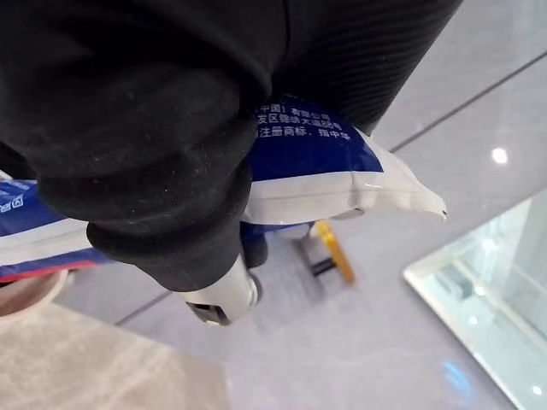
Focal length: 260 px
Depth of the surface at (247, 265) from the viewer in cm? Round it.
11
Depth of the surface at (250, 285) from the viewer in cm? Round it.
10
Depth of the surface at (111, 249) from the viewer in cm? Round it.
6
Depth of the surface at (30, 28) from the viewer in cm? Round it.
4
